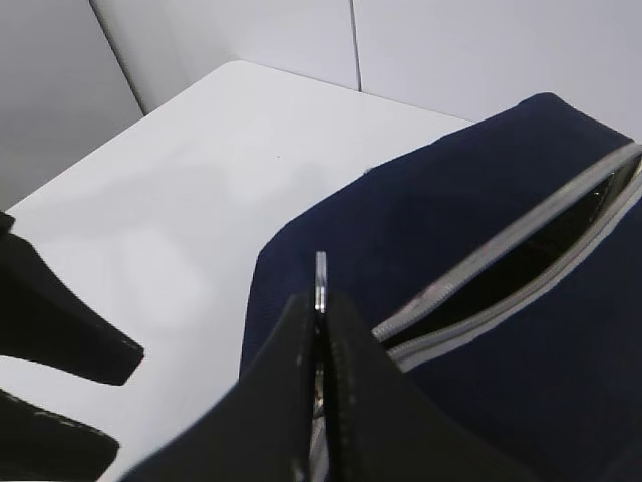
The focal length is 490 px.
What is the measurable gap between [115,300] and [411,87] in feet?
1.450

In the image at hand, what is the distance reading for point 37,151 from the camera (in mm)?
1058

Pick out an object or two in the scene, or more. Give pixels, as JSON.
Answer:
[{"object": "zipper", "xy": [522, 261]}]

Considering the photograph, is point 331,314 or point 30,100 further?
point 30,100

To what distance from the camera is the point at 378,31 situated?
0.630 m

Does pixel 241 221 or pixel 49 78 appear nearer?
pixel 241 221

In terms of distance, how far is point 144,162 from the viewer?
0.638 metres

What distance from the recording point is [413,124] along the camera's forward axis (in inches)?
25.00

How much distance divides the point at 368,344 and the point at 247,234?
44.3 centimetres

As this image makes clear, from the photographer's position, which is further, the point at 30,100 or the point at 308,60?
the point at 30,100

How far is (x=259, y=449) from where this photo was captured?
62 mm

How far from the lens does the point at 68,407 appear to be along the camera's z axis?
0.408 m

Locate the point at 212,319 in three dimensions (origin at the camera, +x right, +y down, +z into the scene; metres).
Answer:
(-0.101, 0.088, 0.449)

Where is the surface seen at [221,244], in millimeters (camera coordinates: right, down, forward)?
(-107, 23, 518)

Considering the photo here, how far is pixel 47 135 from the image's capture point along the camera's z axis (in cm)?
106.5

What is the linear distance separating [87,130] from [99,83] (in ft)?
0.359

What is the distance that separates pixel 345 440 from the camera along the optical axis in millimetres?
65

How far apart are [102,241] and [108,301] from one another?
0.088 m
